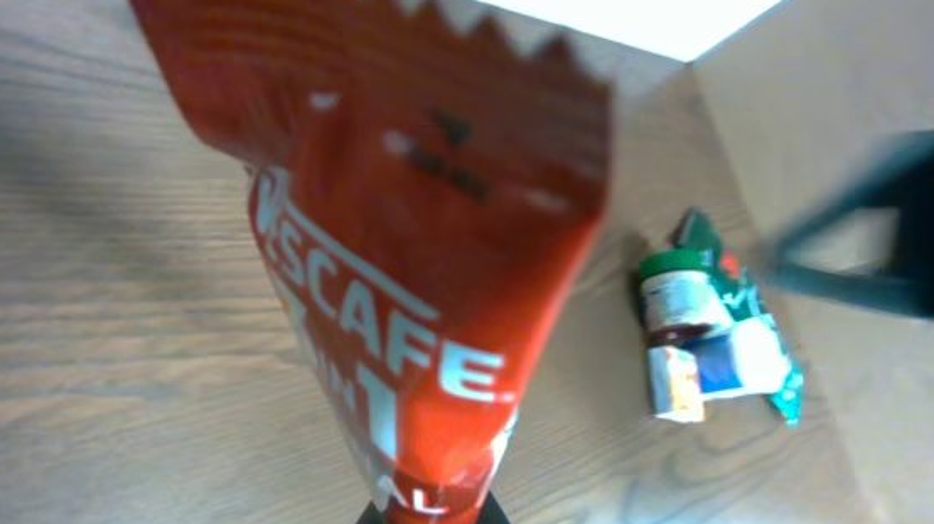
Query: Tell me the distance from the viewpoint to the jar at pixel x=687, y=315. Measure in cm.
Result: About 55.8cm from the camera.
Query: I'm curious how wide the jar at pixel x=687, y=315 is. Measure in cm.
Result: About 7.1cm across.
